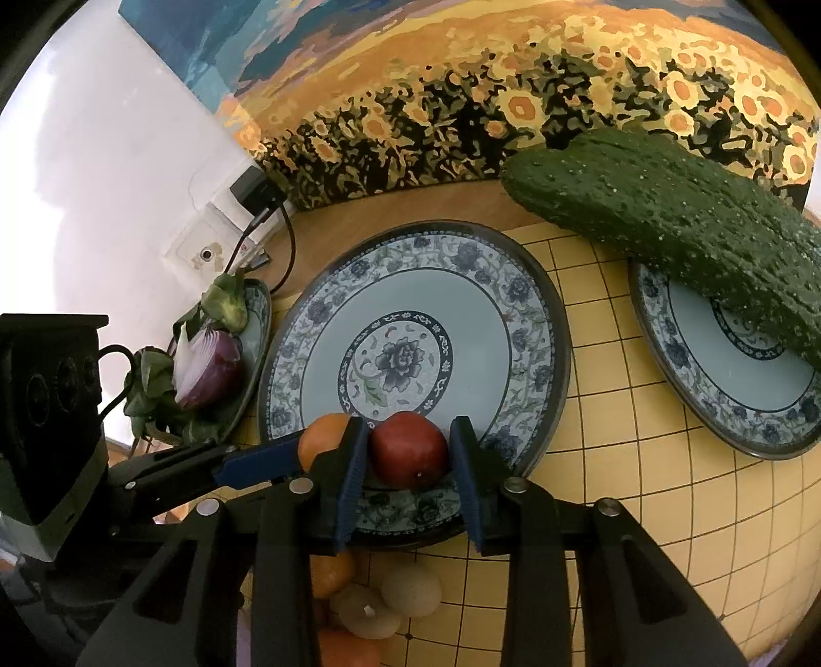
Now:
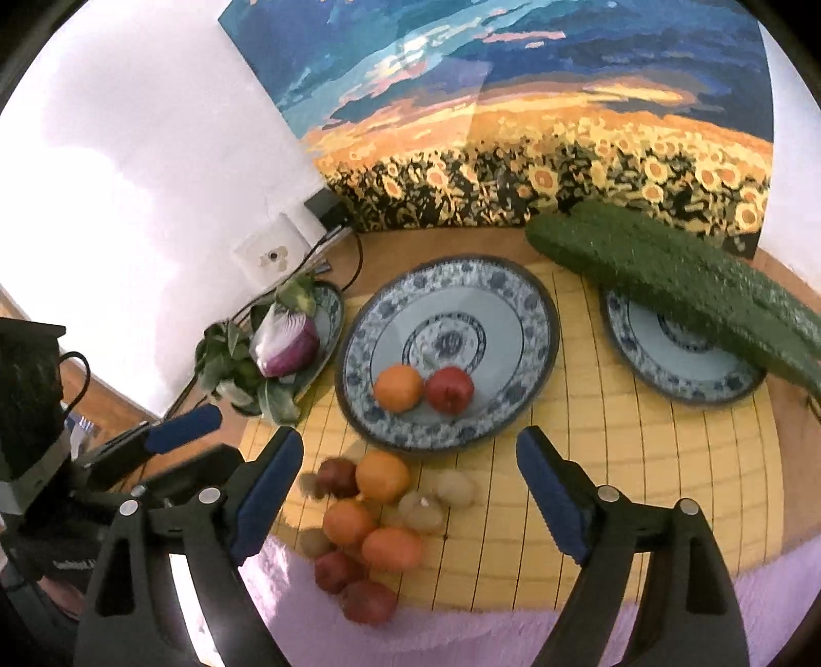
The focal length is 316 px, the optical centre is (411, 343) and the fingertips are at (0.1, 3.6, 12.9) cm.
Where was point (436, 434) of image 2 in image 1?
[383, 509]
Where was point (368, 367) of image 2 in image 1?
[298, 397]
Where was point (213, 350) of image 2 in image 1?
[136, 385]
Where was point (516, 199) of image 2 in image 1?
[486, 140]
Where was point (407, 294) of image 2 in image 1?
[343, 288]
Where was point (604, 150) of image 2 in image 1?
[606, 61]
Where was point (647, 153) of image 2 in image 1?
[669, 66]
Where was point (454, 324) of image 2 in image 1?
[406, 329]
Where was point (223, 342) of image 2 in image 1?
[138, 378]
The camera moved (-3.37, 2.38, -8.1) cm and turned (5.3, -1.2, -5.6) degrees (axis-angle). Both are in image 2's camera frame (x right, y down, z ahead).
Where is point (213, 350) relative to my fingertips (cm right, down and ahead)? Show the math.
Match in image 1: (136, 385)
Lens distortion: too large to triangulate
Estimated depth ≈ 26.0 cm
Right of the camera ≈ -19.0 cm
Down from the camera ≈ 0.6 cm
From the fingertips = (right, down, depth) - fingertips = (-19.0, 0.6, 26.0) - (0.1, 3.6, 12.9) = (-19.1, -3.0, 13.1) cm
Is that point where the fingertips would close? no
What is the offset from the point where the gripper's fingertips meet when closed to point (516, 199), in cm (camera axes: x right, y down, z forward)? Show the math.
Match in image 1: (486, 140)
Lens distortion: too large to triangulate
Estimated depth ≈ 27.3 cm
Right of the camera ≈ 10.3 cm
Down from the camera ≈ -14.1 cm
From the fingertips = (right, down, depth) - fingertips = (10.3, -14.1, 27.3) - (0.1, 3.6, 12.9) = (10.2, -17.7, 14.4) cm
Is that point where the fingertips would close? no
